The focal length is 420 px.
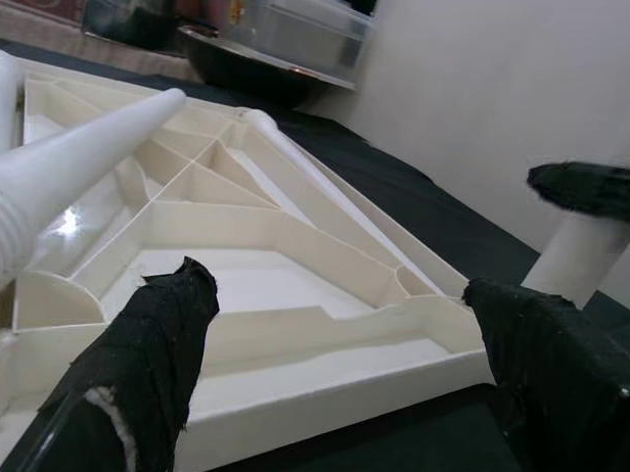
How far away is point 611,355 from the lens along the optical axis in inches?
2.52

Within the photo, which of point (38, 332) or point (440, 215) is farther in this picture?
point (440, 215)

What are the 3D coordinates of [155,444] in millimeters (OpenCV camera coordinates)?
(-26, 34, 67)

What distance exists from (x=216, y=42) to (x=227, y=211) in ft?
2.323

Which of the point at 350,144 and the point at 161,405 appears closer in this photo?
the point at 161,405

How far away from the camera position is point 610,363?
0.205 ft

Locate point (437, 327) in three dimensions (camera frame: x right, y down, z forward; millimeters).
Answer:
(73, 55, 247)

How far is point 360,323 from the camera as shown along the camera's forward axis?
0.730ft

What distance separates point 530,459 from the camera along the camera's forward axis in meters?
0.072

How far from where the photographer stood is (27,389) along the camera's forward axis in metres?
0.139

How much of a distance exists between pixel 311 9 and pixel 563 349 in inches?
33.77

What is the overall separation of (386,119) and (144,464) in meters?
0.852

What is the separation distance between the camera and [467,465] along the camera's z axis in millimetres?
191

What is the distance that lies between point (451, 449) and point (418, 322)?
7.1 centimetres

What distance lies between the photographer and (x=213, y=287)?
0.328 feet

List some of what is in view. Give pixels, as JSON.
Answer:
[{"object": "ribbed underside", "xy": [253, 268]}]

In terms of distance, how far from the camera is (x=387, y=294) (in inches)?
10.76
